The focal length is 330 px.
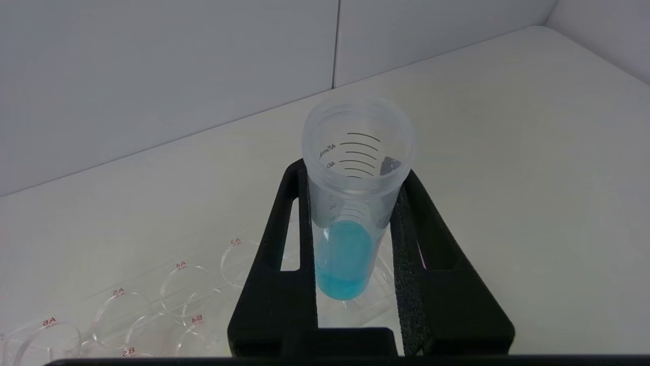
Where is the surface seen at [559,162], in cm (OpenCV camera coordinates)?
(27.3, -2.0, 37.2)

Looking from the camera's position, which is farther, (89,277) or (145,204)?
(145,204)

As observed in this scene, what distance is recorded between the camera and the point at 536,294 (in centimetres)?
28.3

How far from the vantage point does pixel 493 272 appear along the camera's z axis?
0.961 ft

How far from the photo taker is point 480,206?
33.3cm

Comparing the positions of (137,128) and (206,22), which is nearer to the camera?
(206,22)

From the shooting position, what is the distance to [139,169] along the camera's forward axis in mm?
339

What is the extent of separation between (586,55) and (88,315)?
0.703 metres

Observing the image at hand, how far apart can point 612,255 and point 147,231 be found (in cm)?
43.8

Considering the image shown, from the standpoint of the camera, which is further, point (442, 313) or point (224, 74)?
point (224, 74)

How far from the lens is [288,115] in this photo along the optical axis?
392 millimetres

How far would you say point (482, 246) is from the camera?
30.8 cm

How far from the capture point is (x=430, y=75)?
448 mm

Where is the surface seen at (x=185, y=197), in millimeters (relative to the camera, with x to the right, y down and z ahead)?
(-135, 17, 323)

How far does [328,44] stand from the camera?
0.359 m

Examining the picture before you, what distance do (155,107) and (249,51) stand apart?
0.349ft

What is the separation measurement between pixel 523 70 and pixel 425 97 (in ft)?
0.560
